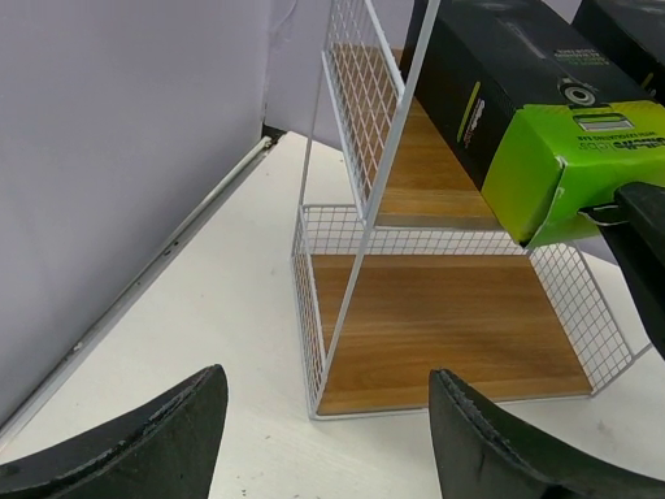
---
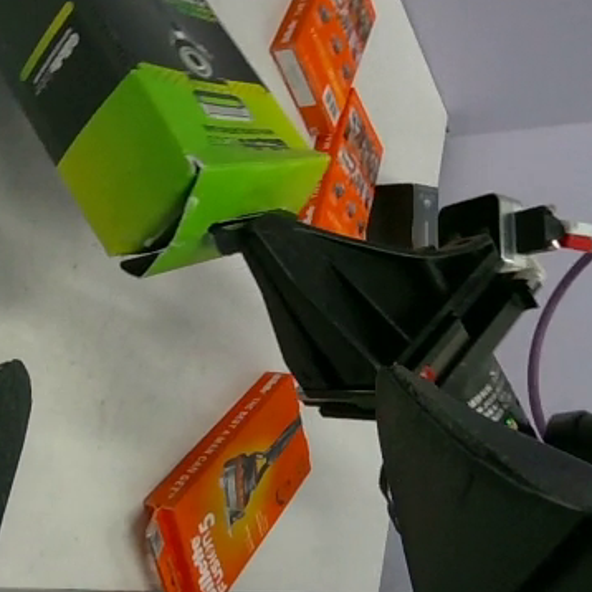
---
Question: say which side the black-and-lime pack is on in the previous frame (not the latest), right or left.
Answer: right

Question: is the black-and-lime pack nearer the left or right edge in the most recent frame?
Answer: left

